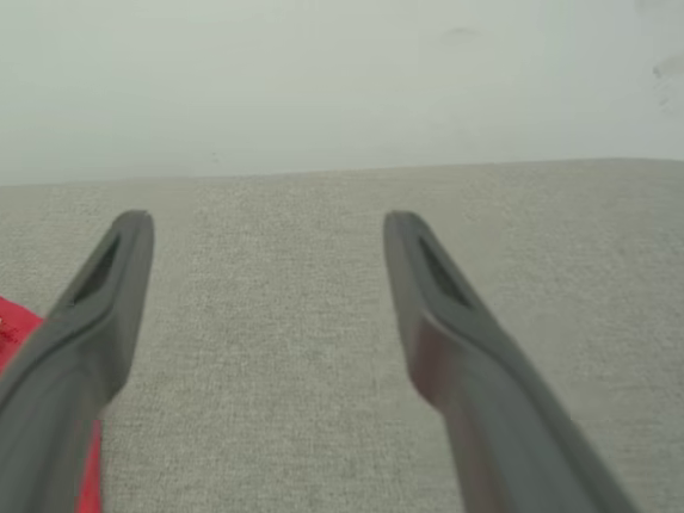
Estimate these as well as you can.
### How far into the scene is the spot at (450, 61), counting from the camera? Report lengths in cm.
Approximately 59.2 cm

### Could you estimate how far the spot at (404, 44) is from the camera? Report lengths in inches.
Approximately 22.8 in

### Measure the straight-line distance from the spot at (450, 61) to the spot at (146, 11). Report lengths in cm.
Approximately 31.2 cm

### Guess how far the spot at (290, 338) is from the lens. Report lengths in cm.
Approximately 31.3 cm

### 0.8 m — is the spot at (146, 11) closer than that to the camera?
Yes

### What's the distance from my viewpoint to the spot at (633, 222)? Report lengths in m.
Approximately 0.410 m

